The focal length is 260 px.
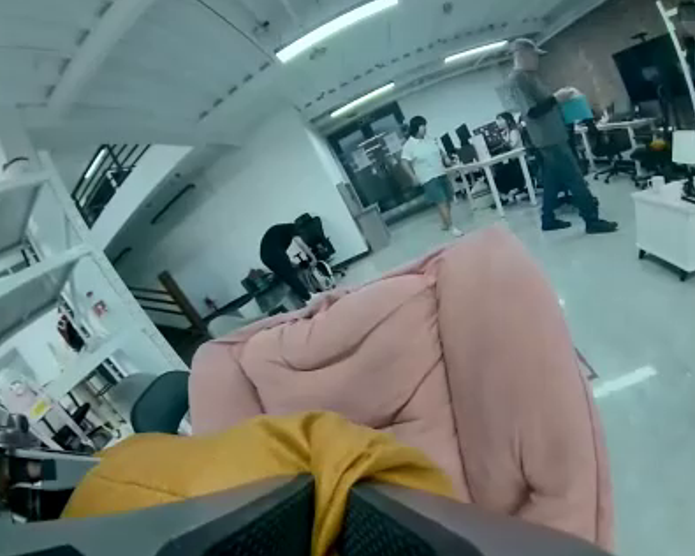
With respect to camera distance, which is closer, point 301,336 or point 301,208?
point 301,336

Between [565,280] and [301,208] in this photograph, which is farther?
[301,208]

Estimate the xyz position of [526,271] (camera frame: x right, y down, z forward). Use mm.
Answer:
(209, -15, 287)

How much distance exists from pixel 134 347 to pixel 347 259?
3.726 meters

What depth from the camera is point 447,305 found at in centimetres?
34.8

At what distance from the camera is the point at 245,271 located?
466.6 centimetres

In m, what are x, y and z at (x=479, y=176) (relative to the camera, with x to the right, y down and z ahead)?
(2.068, -1.658, 4.070)

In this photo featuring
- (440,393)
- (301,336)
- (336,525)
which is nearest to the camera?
(336,525)

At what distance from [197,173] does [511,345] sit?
5122 mm

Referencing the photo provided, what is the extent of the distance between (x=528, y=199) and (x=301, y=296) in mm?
3451

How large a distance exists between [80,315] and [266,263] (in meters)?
2.320

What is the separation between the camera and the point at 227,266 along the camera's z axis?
15.166 ft

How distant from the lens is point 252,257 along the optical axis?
459.8cm

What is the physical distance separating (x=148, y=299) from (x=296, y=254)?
295.7cm

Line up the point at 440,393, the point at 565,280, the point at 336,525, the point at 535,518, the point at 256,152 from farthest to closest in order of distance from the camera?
1. the point at 256,152
2. the point at 565,280
3. the point at 440,393
4. the point at 535,518
5. the point at 336,525

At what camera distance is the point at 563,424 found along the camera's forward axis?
19.3cm

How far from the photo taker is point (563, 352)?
0.228 metres

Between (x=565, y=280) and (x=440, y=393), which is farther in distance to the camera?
(x=565, y=280)

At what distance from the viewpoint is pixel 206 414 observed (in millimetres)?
423

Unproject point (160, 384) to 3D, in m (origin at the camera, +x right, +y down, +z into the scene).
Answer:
(-0.756, 0.398, 0.858)

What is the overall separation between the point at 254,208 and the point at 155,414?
4125mm

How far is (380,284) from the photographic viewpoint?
409mm

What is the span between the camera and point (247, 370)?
0.462 meters
